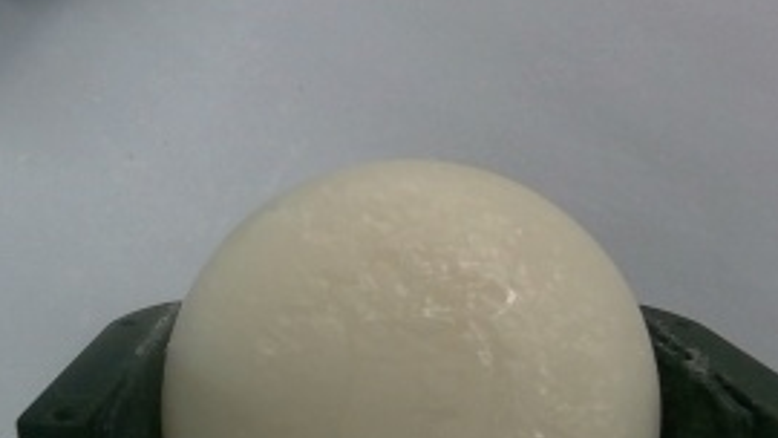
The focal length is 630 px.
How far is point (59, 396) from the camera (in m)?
0.072
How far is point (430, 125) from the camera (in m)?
0.147
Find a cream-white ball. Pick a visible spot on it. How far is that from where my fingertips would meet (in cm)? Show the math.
Where the fingertips would meet: pixel (396, 359), depth ~ 11.2 cm
Cream-white ball: pixel (410, 399), depth ~ 7.4 cm
Ahead = object depth - fingertip depth = 7.4 - 11.2 = -3.8 cm
Right of the fingertips ~ -0.1 cm
Down from the fingertips ~ 0.2 cm
Total distance = sqrt(ahead**2 + right**2 + down**2) = sqrt((-3.8)**2 + (-0.1)**2 + 0.2**2) = 3.8 cm
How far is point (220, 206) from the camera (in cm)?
14.9
